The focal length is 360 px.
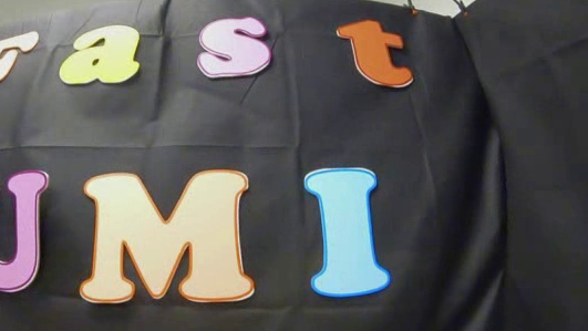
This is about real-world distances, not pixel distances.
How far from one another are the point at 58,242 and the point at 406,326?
0.83m

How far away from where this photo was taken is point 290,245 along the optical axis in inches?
29.28

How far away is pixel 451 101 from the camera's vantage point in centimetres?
103.6

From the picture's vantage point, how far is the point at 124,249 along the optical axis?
0.67 metres

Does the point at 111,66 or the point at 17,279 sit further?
the point at 111,66

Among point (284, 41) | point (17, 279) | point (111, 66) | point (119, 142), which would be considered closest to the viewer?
point (17, 279)

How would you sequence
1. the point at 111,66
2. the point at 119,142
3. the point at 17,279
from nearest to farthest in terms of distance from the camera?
the point at 17,279
the point at 119,142
the point at 111,66

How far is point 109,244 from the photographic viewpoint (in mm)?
663

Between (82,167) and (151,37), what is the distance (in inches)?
20.51

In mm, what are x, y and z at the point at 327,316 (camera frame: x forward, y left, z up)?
(677, -81, -348)

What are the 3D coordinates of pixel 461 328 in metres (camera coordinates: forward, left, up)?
(0.765, -0.465, -0.438)

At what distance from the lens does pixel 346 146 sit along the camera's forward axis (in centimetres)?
89.7

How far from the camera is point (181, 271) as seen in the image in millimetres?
670

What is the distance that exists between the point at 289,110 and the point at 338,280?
497 mm

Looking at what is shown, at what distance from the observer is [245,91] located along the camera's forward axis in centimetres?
93.6

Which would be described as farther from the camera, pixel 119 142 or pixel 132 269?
pixel 119 142

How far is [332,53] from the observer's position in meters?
1.05

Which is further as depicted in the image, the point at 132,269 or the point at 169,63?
the point at 169,63

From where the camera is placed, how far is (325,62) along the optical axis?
40.55 inches

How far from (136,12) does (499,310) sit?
5.009ft

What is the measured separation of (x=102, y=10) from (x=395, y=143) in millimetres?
1086

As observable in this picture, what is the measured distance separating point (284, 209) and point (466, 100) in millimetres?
747

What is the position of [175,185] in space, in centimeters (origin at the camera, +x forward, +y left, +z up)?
(76.4, 26.4, -4.7)
